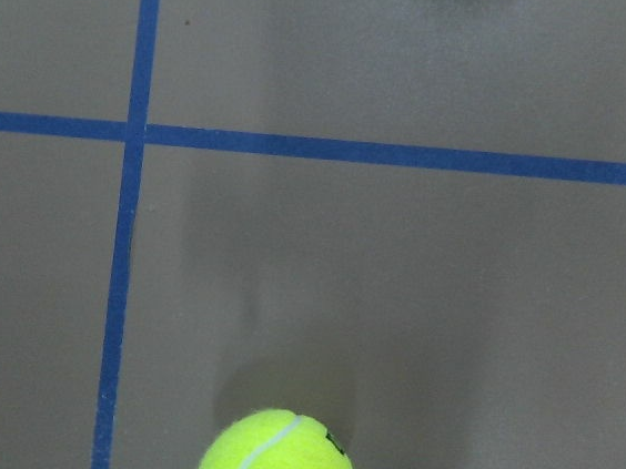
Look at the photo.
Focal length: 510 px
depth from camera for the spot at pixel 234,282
approximately 258 mm
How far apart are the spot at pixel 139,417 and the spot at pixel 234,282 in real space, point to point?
approximately 86 mm
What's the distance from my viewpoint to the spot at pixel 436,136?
approximately 246 mm
